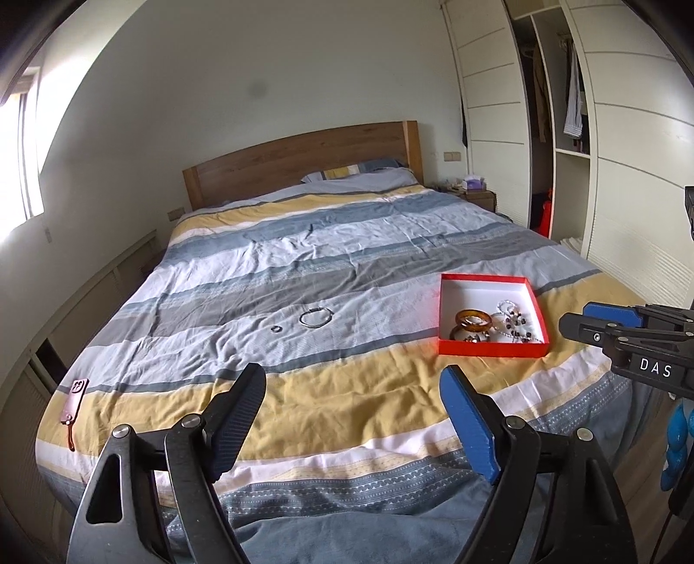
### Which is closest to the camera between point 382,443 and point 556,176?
point 382,443

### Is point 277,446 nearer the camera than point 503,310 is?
yes

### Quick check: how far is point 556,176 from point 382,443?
180 cm

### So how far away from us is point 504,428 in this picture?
7 cm

